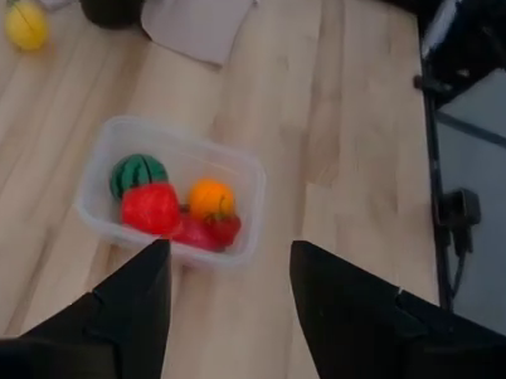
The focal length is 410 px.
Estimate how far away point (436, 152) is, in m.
0.631
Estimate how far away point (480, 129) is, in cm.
201.6
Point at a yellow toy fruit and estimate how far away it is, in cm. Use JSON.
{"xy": [25, 20], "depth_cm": 48.0}
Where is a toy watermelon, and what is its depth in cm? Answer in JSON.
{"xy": [137, 170], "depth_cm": 41.3}
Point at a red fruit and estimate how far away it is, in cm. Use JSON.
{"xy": [151, 213], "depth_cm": 37.5}
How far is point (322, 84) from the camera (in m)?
0.623
